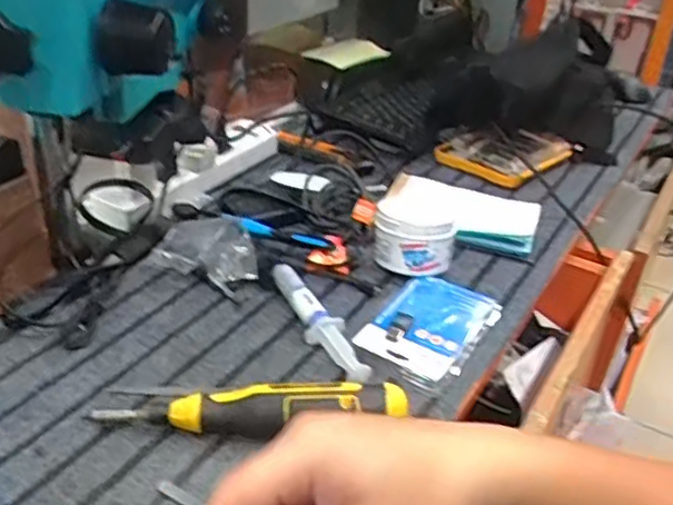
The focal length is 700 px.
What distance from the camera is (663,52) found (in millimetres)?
2415

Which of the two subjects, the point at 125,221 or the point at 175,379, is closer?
the point at 175,379

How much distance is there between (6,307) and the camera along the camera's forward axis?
563mm

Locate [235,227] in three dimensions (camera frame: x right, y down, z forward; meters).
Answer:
(-0.099, -0.025, 0.686)

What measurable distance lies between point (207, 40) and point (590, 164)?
21.78 inches

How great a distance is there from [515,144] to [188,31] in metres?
0.47

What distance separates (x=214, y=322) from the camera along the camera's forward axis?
61.0cm

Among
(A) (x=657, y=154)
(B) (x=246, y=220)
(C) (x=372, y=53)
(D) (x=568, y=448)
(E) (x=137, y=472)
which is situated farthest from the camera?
(A) (x=657, y=154)

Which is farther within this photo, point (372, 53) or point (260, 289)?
point (372, 53)

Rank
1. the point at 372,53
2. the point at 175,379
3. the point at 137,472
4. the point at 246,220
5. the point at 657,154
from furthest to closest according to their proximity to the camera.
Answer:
the point at 657,154 > the point at 372,53 > the point at 246,220 > the point at 175,379 > the point at 137,472

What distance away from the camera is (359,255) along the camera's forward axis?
705 mm

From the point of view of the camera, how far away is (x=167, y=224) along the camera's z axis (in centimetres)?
70.3

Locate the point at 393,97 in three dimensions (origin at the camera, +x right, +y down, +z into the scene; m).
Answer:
(0.082, -0.224, 1.017)

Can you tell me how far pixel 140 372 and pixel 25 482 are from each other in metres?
0.12

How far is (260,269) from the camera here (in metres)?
0.66

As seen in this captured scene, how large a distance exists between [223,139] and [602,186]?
49.9 centimetres

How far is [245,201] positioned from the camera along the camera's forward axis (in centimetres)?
74.5

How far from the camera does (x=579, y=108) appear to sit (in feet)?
3.13

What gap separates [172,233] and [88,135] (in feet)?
0.43

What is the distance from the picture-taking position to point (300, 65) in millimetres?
997

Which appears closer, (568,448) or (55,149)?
(568,448)

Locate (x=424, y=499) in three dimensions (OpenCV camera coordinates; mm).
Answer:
(40, 112, 319)

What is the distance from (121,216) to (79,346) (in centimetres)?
18.9
